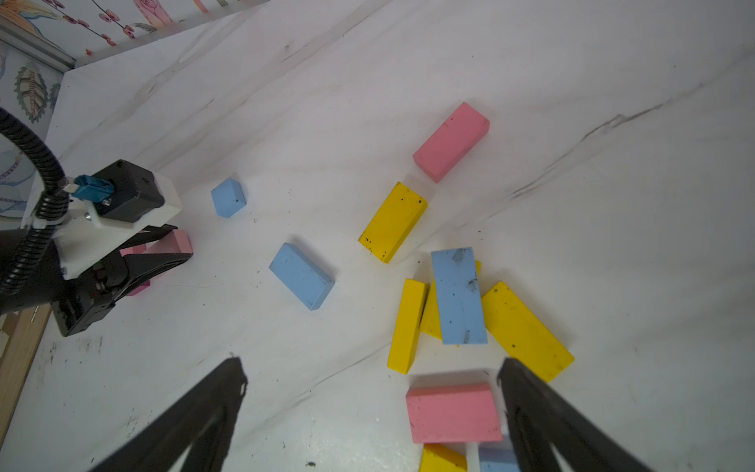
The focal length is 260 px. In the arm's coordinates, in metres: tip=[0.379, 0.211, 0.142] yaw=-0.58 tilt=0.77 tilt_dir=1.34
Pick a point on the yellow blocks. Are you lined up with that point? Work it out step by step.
Yellow blocks: pixel (525, 327)
Spot straight below the gripper: (414, 338)
Gap right in the image ≈ 0.073 m
Gap up in the image ≈ 0.009 m
Image right, in the arm's axes = (cos(yaw), sin(yaw)) = (cos(-0.58), sin(-0.58)) = (0.836, -0.548)
Image up, in the arm's axes = (-sin(yaw), cos(yaw)) = (0.548, 0.836)
Move = gap right × image right + gap up × image up = 0.073 × (0.836, -0.548) + 0.009 × (0.548, 0.836) = (0.066, -0.032) m
New position = tip + move = (0.379, 0.211) + (0.066, -0.032) = (0.445, 0.179) m
Length of the move = √(0.066² + (-0.032)²) = 0.073 m
Lined up (within 0.02 m)? 0.073 ≥ 0.02, so no
